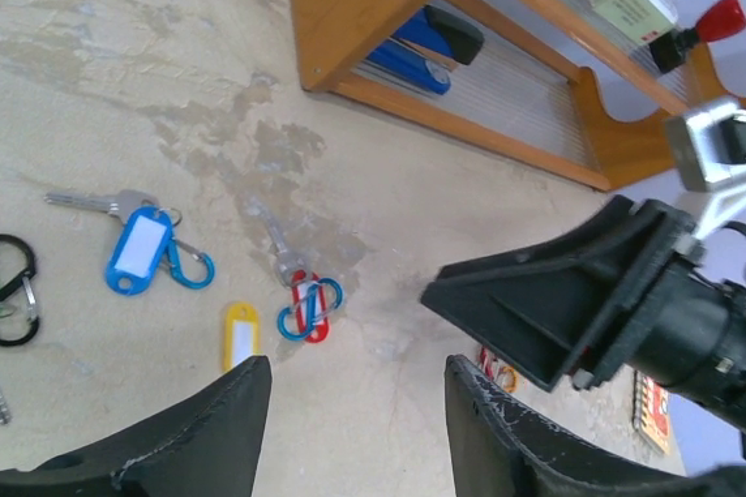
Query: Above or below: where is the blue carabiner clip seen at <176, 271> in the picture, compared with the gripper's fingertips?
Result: above
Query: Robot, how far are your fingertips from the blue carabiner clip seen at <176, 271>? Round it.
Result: approximately 17 centimetres
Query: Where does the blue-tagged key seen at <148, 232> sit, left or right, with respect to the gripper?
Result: left
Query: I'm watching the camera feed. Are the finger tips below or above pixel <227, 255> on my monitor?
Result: below
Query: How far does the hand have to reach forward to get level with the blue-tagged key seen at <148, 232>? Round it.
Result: approximately 12 centimetres
